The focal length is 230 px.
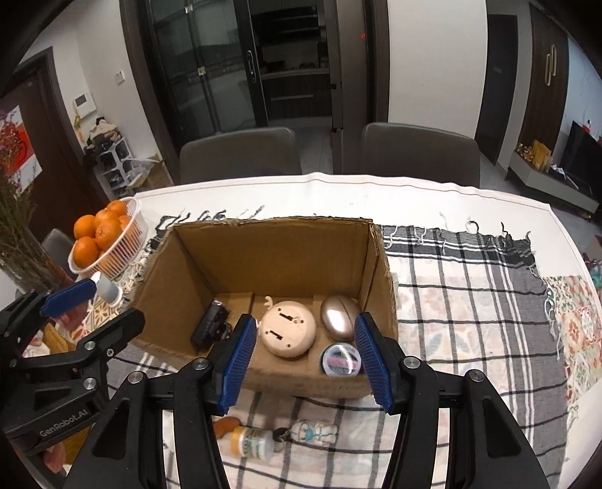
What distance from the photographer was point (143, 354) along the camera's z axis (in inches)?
11.42

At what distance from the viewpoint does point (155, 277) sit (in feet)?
0.694

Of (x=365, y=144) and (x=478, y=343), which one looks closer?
(x=478, y=343)

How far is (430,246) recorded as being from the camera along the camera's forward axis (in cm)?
37.6

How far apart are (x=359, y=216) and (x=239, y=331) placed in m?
0.388

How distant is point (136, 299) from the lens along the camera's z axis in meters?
0.182

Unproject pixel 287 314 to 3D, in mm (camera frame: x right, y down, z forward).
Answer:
(-21, 67, 276)

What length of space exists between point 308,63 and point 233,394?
3599mm

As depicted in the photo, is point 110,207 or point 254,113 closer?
point 110,207

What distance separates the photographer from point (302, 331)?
0.862ft

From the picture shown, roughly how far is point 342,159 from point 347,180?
47.71 inches

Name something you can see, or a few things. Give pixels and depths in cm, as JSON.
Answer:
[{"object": "round cream gadget", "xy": [288, 333], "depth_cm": 26.4}, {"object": "green tin", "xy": [341, 360], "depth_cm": 23.9}, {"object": "small bottle", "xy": [252, 442], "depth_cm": 18.4}, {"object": "figurine keychain", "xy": [314, 433], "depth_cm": 20.3}]

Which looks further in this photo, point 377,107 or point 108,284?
point 377,107

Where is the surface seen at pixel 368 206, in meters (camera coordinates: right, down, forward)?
(0.133, -0.108, 0.459)

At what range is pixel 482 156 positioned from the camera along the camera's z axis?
2096mm

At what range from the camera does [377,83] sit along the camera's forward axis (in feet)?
3.020

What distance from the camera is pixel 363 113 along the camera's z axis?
1266 millimetres

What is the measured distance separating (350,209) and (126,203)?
59.2cm
